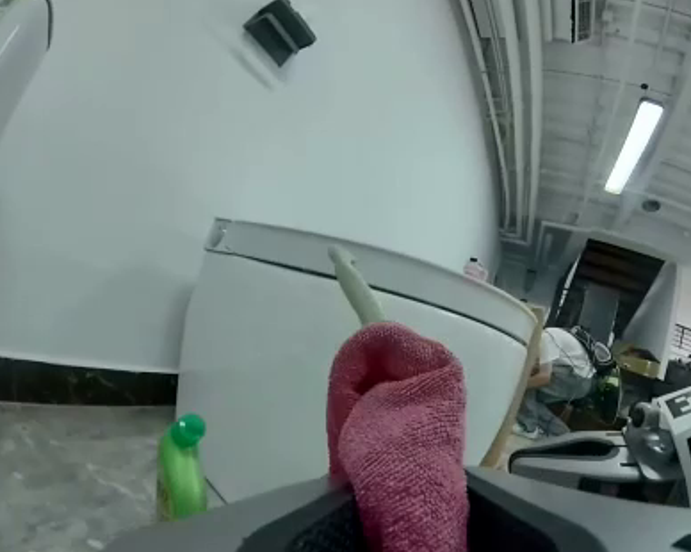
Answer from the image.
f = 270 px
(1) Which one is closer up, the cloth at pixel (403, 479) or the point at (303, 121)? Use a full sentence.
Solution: Looking at the cloth at pixel (403, 479) and the point at (303, 121), the camera sits closer to the cloth at pixel (403, 479).
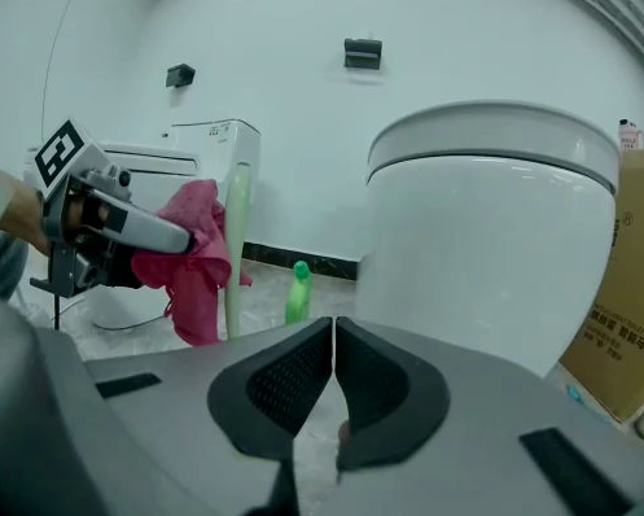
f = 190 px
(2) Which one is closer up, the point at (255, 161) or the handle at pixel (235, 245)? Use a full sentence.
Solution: Looking at the point at (255, 161) and the handle at pixel (235, 245), the camera sits closer to the handle at pixel (235, 245).
